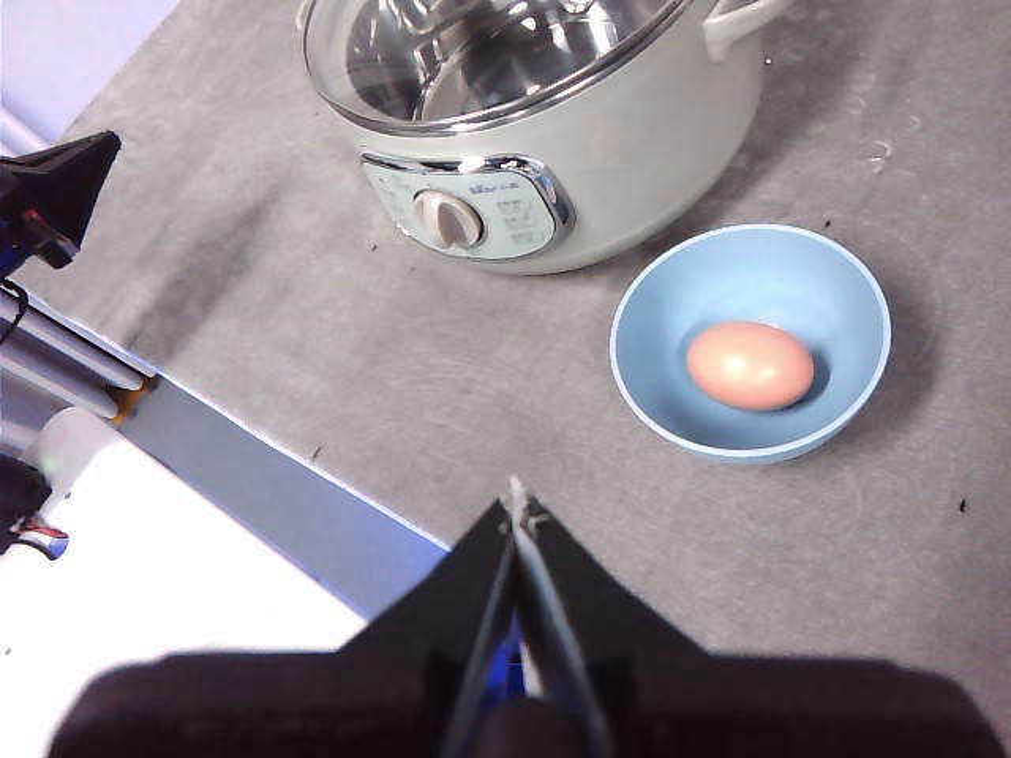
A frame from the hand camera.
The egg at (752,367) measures 5.6 centimeters across.
